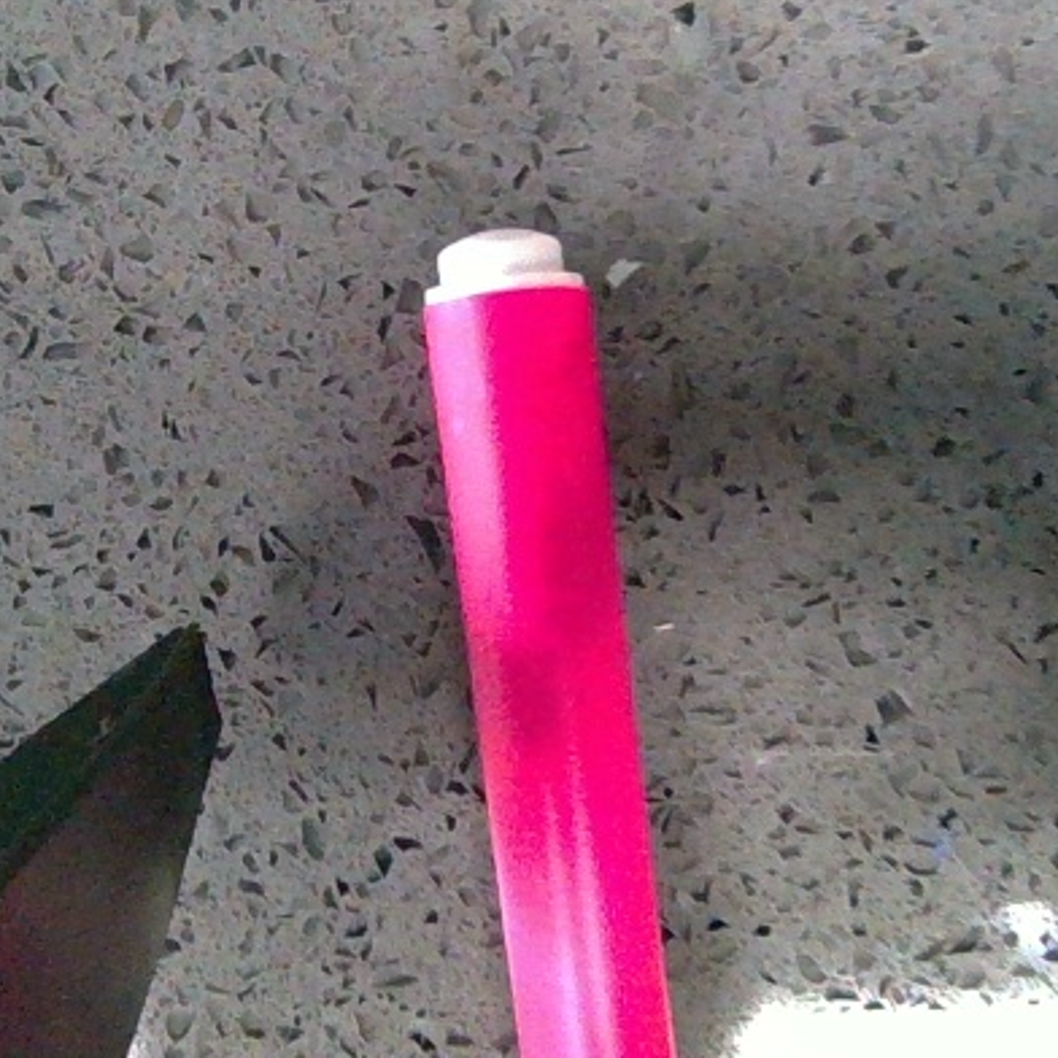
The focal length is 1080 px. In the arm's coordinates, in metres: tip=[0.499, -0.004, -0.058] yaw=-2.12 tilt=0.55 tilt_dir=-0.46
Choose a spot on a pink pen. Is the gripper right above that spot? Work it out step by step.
Pink pen: pixel (511, 349)
Spot straight below the gripper: (630, 665)
Gap right in the image ≈ -0.011 m
Gap up in the image ≈ 0.029 m
Image right, in the arm's axes = (cos(yaw), sin(yaw)) = (cos(-2.12), sin(-2.12)) = (-0.522, -0.853)
Image up, in the arm's axes = (-sin(yaw), cos(yaw)) = (0.853, -0.522)
Move = gap right × image right + gap up × image up = -0.011 × (-0.522, -0.853) + 0.029 × (0.853, -0.522) = (0.030, -0.006) m
Target = tip + move = (0.499, -0.004) + (0.030, -0.006) = (0.529, -0.010) m
Length of the move = √(0.030² + (-0.006)²) = 0.031 m
Lined up (within 0.02 m)? 0.031 ≥ 0.02, so no
